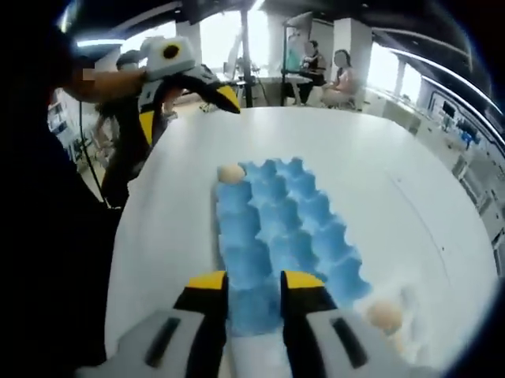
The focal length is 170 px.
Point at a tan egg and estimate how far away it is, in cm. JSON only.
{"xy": [232, 173], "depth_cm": 23.1}
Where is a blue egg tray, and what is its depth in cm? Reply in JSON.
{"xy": [278, 224], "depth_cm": 19.0}
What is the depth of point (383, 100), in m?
1.986
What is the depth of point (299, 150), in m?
0.353
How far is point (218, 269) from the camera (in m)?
0.176
